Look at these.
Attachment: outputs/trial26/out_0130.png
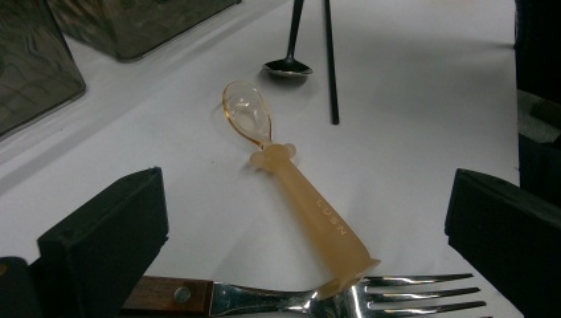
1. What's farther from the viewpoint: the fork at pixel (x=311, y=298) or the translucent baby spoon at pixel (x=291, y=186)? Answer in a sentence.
The translucent baby spoon lies farther out.
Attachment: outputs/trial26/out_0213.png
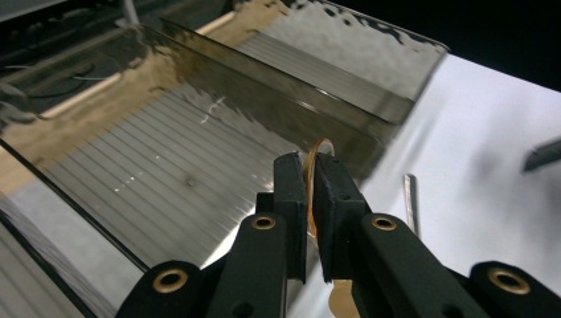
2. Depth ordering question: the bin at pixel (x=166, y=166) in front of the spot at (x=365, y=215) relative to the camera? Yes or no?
no
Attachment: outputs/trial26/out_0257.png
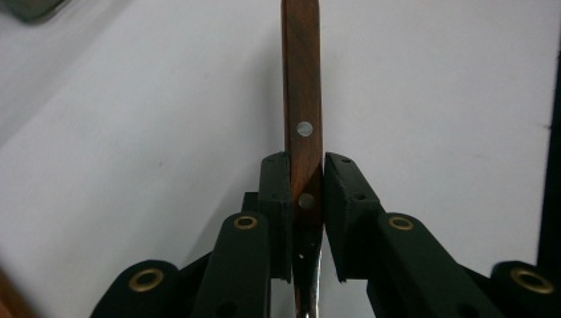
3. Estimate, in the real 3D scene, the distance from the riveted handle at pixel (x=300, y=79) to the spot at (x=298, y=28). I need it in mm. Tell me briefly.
About 15 mm apart.
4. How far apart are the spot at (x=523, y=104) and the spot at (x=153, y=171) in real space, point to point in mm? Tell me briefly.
About 188 mm, straight-line.
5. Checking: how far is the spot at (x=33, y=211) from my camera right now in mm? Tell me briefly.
117 mm from the camera.
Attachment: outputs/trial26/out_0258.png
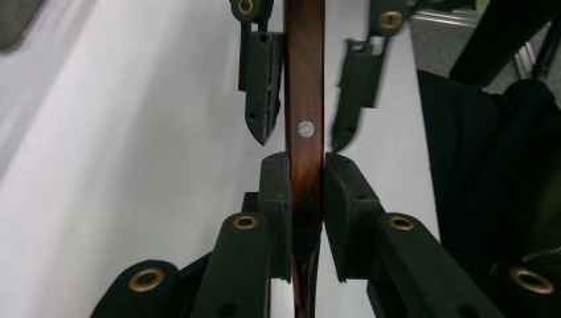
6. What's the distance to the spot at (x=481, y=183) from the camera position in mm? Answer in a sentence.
I'd estimate 245 mm.
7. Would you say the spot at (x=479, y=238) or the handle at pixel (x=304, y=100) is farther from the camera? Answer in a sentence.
I think the spot at (x=479, y=238).
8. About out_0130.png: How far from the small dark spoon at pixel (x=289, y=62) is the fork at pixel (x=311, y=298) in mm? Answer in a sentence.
I get 163 mm.
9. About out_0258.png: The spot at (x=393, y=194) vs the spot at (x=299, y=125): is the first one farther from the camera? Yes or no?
yes
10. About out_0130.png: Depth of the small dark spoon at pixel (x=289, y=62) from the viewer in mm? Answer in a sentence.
The depth is 216 mm.
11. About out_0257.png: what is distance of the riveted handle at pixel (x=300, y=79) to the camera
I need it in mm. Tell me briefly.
84 mm, roughly.
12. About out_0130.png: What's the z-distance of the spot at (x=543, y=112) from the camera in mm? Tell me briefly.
Close to 1101 mm.
